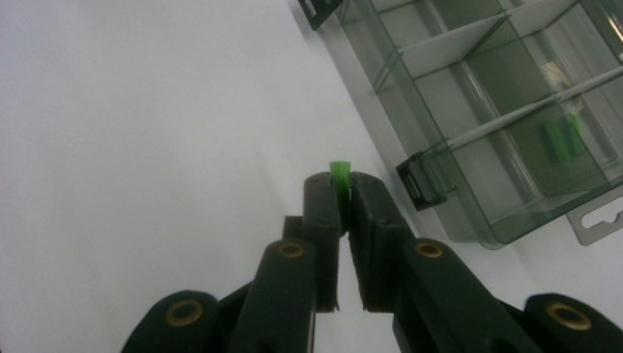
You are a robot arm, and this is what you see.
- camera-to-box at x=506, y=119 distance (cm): 15
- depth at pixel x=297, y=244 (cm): 7
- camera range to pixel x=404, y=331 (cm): 7
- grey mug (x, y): No grey mug in view
